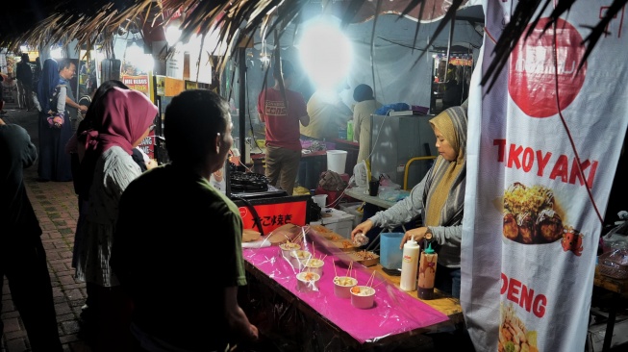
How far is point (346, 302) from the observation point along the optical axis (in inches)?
118

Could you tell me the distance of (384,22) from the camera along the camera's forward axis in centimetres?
1046

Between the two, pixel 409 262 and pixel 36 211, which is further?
pixel 36 211

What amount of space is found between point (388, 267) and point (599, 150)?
1.73 metres

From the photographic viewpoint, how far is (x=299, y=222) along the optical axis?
4730 mm

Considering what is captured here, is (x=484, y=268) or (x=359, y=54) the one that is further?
(x=359, y=54)

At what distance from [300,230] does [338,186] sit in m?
3.33

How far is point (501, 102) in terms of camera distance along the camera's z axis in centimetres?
255

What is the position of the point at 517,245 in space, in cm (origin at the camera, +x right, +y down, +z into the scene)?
(98, 34, 243)

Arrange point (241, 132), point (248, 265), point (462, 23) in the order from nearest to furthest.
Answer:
point (248, 265) → point (241, 132) → point (462, 23)

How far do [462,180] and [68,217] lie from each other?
21.4 feet

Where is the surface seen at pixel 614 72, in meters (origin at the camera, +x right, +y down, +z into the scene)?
(1.21, -0.42, 2.04)

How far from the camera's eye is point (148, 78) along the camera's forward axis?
6.81 m

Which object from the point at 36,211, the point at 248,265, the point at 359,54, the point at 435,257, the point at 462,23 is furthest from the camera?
the point at 359,54

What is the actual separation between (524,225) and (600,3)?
1.01 meters

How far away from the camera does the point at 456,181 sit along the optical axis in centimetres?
338

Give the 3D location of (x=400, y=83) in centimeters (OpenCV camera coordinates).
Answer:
(189, -202, 1102)

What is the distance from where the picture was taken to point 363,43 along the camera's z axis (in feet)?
36.6

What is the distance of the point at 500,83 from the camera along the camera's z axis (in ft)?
8.36

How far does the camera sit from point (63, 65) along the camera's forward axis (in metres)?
9.70

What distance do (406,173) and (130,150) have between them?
3.88m

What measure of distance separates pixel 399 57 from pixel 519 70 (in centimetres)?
890

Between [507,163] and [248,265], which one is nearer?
[507,163]
